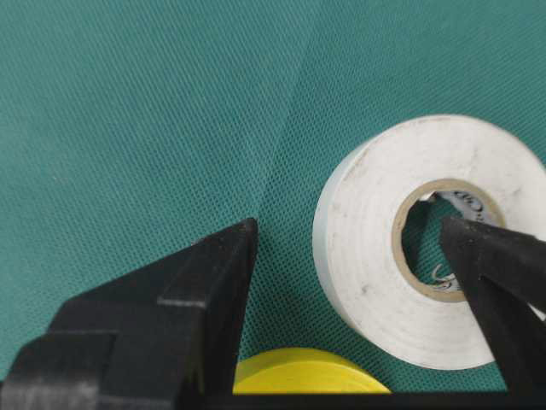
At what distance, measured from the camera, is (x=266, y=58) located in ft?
0.60

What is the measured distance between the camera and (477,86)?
19.2 centimetres

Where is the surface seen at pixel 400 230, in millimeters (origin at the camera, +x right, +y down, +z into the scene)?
(39, 5, 165)

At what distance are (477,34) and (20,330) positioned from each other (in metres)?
0.18

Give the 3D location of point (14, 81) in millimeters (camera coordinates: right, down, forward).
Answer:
(-78, -40, 171)

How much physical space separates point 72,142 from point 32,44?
0.03 m

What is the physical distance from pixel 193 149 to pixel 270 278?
0.156 ft

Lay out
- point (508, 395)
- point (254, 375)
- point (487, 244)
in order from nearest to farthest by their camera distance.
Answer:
point (508, 395) < point (487, 244) < point (254, 375)

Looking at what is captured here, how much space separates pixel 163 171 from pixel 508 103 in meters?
0.12

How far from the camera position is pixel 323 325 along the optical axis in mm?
179

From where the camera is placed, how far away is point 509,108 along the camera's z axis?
0.19 m

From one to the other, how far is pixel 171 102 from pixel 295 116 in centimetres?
4.0

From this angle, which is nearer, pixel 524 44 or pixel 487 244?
pixel 487 244

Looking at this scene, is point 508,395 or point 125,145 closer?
point 508,395

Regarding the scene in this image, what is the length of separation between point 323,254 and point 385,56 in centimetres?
7.3

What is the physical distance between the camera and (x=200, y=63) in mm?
179

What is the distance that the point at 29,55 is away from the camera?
172mm

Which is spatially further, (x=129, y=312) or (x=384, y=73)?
(x=384, y=73)

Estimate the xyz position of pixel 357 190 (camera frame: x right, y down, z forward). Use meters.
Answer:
(0.026, -0.006, 0.164)

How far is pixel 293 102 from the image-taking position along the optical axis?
0.599 ft

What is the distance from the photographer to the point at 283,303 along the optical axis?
178 millimetres

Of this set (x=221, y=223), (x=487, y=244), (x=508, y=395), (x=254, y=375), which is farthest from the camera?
(x=221, y=223)

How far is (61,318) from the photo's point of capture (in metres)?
0.08
